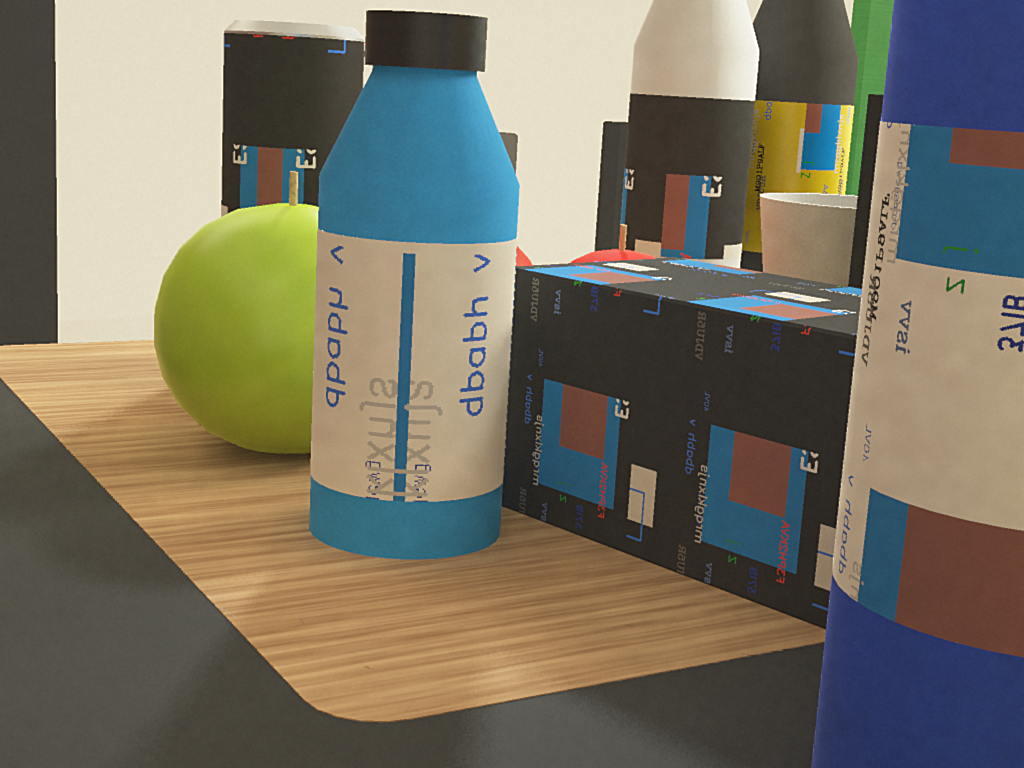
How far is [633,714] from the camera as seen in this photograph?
10.92 inches

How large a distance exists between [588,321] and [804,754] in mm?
141

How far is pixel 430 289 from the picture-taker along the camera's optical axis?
1.128 feet

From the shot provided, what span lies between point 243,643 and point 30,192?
2.01 metres

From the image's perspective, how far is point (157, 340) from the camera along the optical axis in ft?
1.42

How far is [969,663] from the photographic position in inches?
8.41

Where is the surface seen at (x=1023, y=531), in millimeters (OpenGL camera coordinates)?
(74, -21, -207)

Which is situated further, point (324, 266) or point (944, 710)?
point (324, 266)

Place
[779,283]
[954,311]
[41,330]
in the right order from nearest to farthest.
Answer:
[954,311] → [779,283] → [41,330]

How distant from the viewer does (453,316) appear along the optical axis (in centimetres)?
34.7

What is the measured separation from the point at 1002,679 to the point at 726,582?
0.14 metres

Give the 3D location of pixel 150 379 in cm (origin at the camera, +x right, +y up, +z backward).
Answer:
(-13.6, 0.2, -54.2)

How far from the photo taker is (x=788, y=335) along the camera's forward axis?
325mm

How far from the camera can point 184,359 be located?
418 millimetres

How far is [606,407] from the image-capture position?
0.37 m

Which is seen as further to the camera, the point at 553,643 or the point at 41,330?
the point at 41,330

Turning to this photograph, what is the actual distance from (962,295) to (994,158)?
0.065 feet

